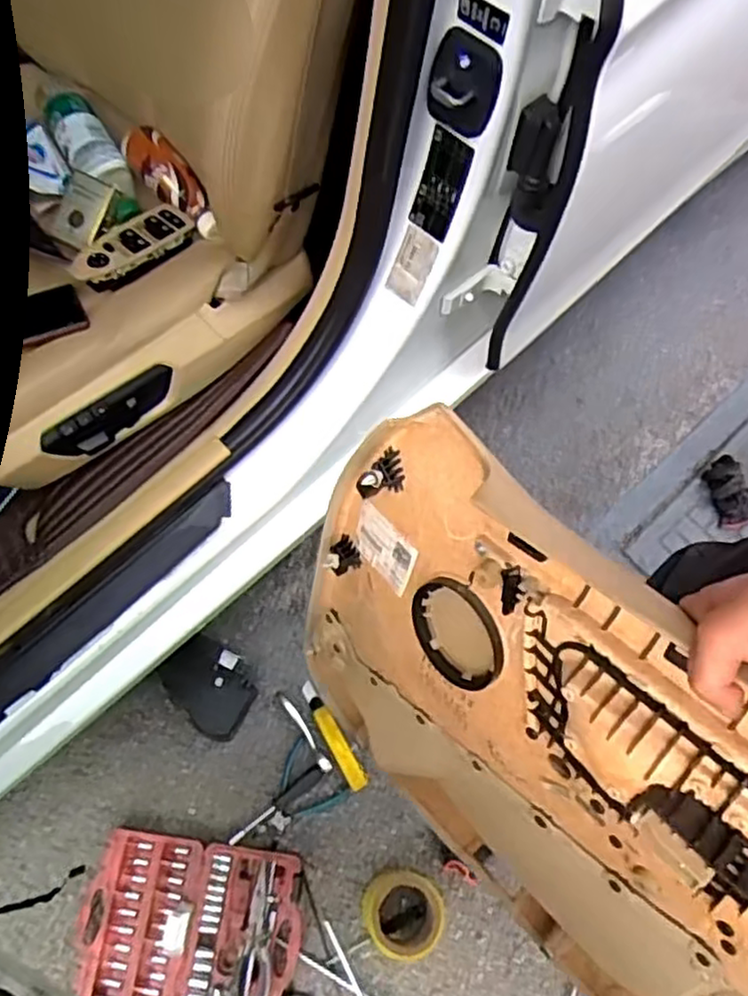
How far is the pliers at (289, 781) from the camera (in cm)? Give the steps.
Edges: (302, 732), (258, 832)
Real size across the view: about 16.8 cm
Size in pixels = sqrt((302 - 258)^2 + (832 - 732)^2) = 109 px
Focal length: about 710 px
Distance from the camera = focal length * real size / size in pixels = 710 * 16.8 / 109 = 109.4 cm
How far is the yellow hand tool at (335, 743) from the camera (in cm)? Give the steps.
Edges: (304, 684), (362, 789)
Real size across the view: about 19.0 cm
Size in pixels = sqrt((362 - 304)^2 + (789 - 684)^2) = 120 px
Distance from the camera = focal length * real size / size in pixels = 710 * 19.0 / 120 = 112.4 cm
